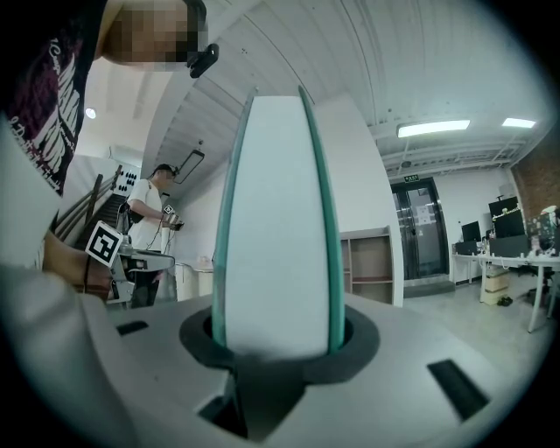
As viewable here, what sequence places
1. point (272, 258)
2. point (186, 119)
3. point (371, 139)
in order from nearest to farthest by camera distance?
point (272, 258)
point (371, 139)
point (186, 119)

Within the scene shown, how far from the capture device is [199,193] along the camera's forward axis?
2658 mm

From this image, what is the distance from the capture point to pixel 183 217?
315.4 centimetres

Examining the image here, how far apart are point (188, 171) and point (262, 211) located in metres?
2.586

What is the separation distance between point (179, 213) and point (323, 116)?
14.049 ft

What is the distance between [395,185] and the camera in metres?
2.505

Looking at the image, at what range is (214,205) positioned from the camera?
6.945 ft

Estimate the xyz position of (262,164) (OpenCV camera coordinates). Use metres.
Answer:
(-0.011, -0.034, 0.075)

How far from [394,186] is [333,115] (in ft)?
8.509

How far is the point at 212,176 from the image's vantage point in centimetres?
243.0

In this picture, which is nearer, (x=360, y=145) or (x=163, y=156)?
(x=360, y=145)

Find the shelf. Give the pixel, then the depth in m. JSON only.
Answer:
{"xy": [373, 262], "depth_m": 0.764}

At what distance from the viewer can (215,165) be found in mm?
2403

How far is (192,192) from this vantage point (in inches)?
118.03

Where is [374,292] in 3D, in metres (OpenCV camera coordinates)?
(0.638, 0.477, 0.721)

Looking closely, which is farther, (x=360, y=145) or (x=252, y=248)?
(x=360, y=145)

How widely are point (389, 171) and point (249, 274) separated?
11.635ft

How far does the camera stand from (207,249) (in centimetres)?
202.4

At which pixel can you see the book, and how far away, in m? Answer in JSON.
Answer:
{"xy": [276, 227], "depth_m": 0.066}
